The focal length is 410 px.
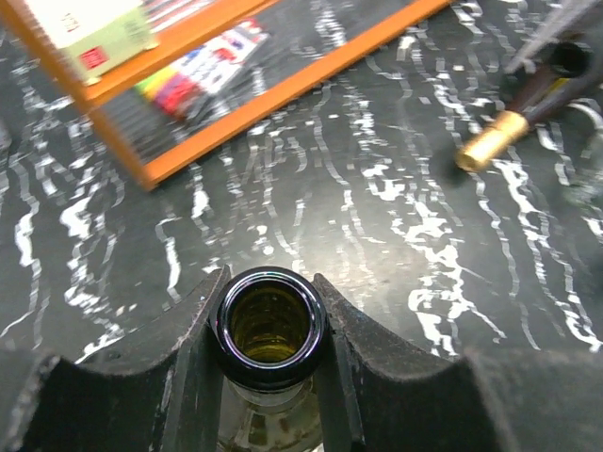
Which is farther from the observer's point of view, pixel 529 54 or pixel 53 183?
pixel 529 54

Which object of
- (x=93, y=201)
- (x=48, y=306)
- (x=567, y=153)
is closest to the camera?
(x=48, y=306)

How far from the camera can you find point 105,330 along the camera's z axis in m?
0.365

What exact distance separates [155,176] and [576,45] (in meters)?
0.350

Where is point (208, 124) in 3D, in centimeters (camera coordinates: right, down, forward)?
(-9.6, -10.4, 41.5)

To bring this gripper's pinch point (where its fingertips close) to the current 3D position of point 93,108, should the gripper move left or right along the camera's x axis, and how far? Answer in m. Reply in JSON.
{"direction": "left", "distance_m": 0.125}

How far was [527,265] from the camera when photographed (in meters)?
0.405

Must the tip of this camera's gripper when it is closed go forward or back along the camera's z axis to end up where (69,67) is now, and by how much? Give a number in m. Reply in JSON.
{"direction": "forward", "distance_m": 0.086}

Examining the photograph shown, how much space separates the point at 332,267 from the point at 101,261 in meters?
0.224

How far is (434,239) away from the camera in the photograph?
0.407m

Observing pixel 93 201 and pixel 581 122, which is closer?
pixel 93 201

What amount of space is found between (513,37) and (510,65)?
41 millimetres

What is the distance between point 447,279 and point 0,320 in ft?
1.394

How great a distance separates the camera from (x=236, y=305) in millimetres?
104

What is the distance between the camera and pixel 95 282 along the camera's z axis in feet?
1.237

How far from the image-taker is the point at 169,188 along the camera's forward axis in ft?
1.335

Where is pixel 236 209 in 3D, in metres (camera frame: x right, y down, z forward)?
(-0.066, -0.016, 0.405)

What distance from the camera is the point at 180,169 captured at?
1.357 ft

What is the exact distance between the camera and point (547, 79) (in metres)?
0.402

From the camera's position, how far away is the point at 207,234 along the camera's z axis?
39.6 centimetres

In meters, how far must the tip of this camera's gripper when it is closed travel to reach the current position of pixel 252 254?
0.247

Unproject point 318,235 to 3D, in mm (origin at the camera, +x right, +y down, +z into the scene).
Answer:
(16, 10, 402)

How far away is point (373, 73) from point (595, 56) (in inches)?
8.38

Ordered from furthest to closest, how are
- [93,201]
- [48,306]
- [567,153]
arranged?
[567,153] → [93,201] → [48,306]

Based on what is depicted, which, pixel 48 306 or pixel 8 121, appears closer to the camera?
pixel 48 306

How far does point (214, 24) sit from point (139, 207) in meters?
0.201

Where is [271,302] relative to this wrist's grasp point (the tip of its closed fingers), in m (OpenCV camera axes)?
(0.003, 0.004, -0.026)
